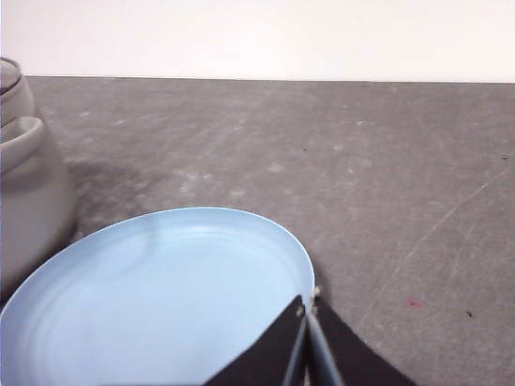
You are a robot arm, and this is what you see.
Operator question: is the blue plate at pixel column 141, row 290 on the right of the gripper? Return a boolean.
false
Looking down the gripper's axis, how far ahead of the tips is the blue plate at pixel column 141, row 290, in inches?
That'd be 6 in.
